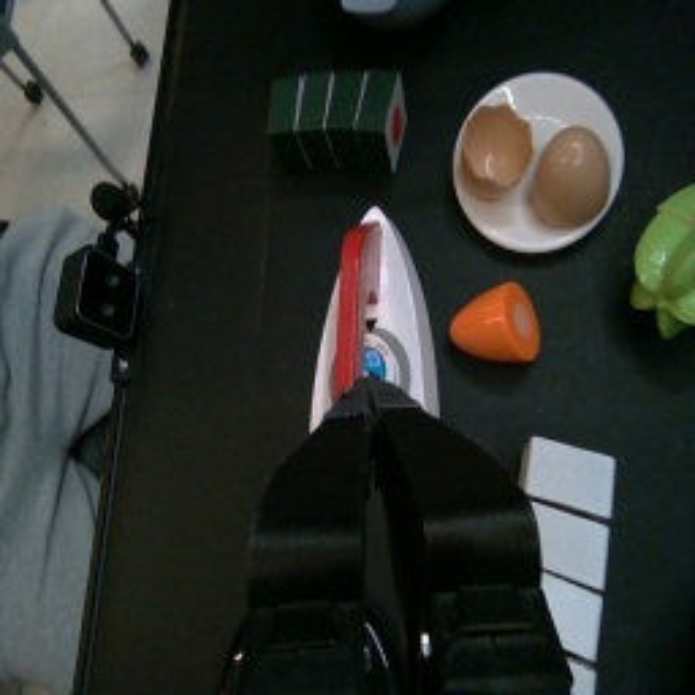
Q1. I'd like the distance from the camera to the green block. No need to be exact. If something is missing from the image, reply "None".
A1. Roughly 0.29 m

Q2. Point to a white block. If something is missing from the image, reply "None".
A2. (574, 503)

